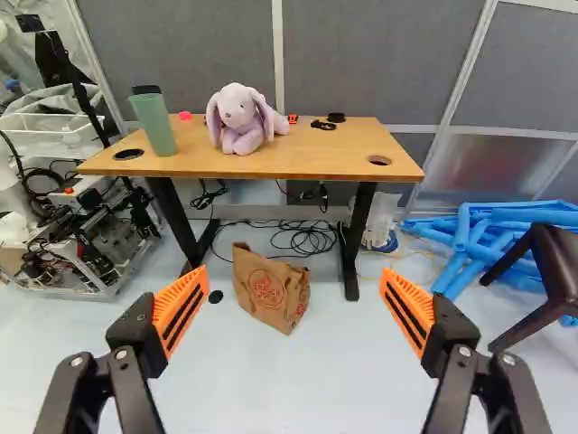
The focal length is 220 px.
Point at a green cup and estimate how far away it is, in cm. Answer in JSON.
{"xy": [149, 108], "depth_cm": 58.6}
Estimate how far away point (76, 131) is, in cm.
88.4
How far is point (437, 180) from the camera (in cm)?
134.9
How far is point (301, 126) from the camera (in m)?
0.96
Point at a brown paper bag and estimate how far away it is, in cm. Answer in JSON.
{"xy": [272, 288], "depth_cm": 91.4}
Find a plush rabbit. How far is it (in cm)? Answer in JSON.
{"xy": [237, 106], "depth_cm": 62.0}
